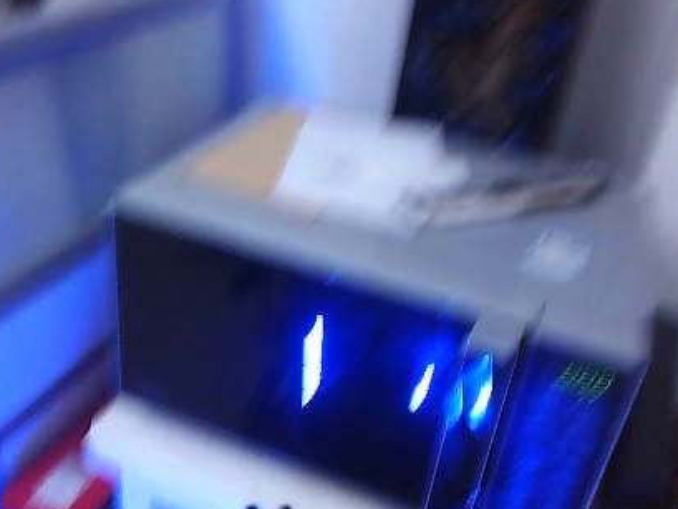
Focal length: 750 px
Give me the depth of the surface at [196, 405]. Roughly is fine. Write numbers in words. Seventy-three centimetres
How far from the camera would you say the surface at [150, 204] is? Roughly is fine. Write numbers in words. Sixty-four centimetres
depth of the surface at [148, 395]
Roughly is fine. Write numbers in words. Seventy-four centimetres
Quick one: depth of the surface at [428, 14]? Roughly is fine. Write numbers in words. Ninety-six centimetres
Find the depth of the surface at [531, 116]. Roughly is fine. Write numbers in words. Ninety-four centimetres
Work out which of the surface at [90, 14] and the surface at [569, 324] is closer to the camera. The surface at [569, 324]
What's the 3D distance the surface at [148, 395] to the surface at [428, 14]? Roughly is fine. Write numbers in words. Fifty-eight centimetres
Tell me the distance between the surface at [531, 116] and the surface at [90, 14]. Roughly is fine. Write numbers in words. Fifty-three centimetres
